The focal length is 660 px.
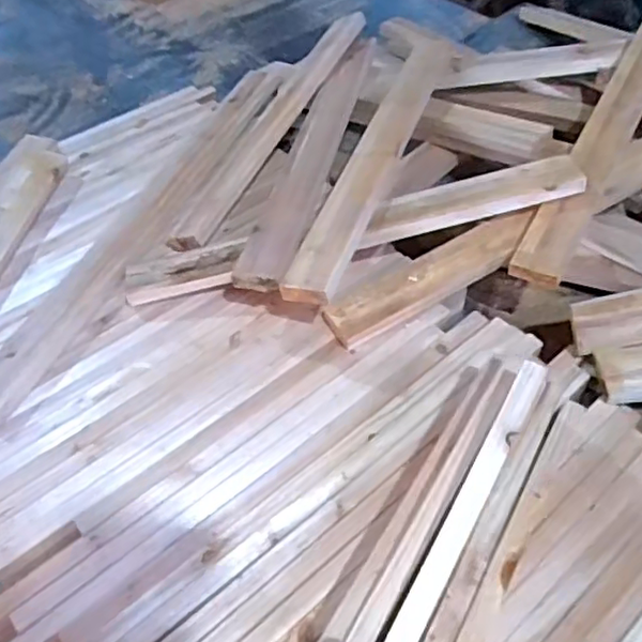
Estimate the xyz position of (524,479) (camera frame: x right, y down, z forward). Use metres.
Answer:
(0.165, 0.129, 0.538)

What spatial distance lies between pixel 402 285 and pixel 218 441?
250 mm

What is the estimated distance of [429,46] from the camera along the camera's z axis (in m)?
0.951

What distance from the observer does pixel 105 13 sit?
126.7 centimetres

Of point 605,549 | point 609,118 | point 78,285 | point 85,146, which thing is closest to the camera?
point 605,549

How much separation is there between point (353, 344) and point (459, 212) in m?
0.183

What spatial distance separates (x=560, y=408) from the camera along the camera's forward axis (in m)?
0.573

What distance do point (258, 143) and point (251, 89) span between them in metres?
0.153

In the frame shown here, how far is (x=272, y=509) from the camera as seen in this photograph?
1.878 ft

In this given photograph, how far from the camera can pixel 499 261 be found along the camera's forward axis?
703 mm

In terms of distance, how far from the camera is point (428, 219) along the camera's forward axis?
71.2cm

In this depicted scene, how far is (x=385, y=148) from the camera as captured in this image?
2.524ft

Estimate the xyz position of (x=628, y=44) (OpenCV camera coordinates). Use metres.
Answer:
(0.408, -0.367, 0.880)

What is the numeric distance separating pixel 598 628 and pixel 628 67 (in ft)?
2.207

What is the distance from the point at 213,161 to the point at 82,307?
0.862ft

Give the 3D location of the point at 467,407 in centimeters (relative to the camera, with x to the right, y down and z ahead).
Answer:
(12.5, 7.4, 56.7)

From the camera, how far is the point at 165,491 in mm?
592

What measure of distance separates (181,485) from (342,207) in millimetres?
327

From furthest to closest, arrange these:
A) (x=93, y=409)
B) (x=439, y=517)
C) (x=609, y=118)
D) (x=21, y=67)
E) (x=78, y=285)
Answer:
(x=21, y=67)
(x=609, y=118)
(x=78, y=285)
(x=93, y=409)
(x=439, y=517)

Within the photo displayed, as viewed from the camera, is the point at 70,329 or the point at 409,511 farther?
the point at 70,329

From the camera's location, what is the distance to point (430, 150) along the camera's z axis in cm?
88.7

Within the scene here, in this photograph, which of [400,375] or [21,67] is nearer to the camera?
[400,375]

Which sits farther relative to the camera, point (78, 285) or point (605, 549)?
point (78, 285)
